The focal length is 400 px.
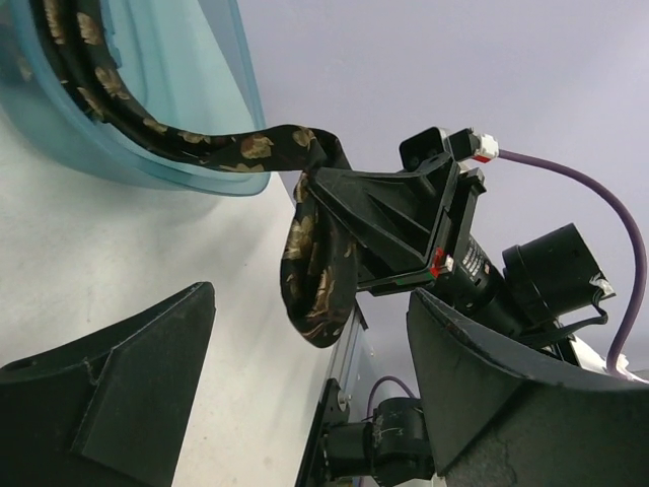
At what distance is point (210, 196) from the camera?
433 millimetres

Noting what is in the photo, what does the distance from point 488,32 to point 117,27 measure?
431 millimetres

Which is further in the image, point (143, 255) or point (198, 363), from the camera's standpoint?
point (143, 255)

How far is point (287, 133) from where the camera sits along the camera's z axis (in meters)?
0.215

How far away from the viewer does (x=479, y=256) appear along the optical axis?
0.274 metres

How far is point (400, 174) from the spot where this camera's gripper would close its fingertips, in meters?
0.122

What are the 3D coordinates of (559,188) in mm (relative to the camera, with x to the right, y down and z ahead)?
(350, -88, 585)

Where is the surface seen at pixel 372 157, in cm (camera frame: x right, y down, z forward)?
(7.8, -14.0, 61.8)

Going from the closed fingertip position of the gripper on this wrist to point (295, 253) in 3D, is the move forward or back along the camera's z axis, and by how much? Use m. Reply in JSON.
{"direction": "forward", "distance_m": 0.044}

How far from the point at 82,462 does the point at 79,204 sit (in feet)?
0.849

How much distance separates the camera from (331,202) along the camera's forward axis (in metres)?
0.207

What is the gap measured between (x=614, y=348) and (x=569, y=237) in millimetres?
117

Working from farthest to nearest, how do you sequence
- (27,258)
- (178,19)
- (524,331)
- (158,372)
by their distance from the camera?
1. (178,19)
2. (524,331)
3. (27,258)
4. (158,372)

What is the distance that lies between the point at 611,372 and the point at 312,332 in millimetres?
286

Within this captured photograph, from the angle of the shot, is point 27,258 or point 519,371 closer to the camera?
point 519,371

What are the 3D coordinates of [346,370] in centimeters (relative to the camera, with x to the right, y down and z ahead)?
(3.9, 20.0, 65.1)

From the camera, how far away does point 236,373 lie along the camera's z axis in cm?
39.5

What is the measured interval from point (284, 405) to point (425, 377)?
375 millimetres

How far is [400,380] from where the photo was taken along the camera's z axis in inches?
32.42

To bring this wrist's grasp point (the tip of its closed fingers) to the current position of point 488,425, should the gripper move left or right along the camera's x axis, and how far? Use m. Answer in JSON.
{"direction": "right", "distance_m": 0.036}

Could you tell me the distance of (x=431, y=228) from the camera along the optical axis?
23.4 centimetres

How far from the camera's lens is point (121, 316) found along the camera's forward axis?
0.953 ft

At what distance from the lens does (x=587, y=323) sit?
0.280m

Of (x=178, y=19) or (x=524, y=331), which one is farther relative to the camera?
(x=178, y=19)

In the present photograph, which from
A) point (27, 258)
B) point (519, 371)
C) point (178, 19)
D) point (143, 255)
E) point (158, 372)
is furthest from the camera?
point (178, 19)

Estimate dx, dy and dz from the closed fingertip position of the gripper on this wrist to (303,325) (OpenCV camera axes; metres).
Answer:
(-0.004, 0.019, 0.037)

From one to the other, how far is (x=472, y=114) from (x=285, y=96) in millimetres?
272
